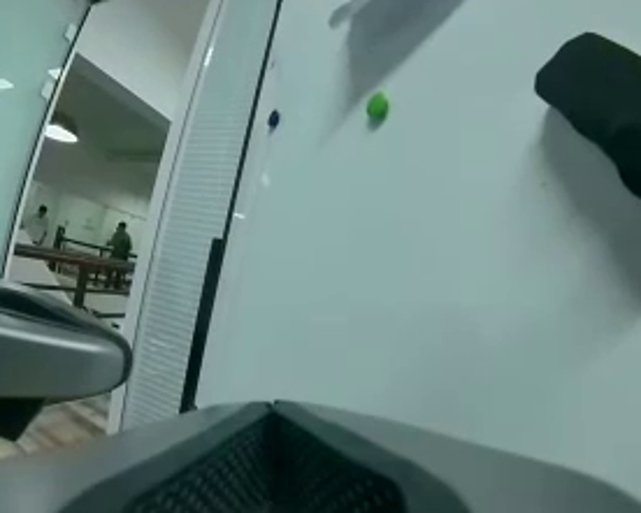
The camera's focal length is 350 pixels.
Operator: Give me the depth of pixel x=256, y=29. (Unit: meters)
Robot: approx. 0.981 meters
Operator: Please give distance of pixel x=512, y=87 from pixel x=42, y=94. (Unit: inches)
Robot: approx. 70.7 inches
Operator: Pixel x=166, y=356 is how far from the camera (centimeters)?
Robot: approx. 87.8 centimeters
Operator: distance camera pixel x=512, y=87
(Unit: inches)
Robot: approx. 8.8 inches
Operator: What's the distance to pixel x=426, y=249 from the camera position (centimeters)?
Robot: approx. 26.0 centimeters
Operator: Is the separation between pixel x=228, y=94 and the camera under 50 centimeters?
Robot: no
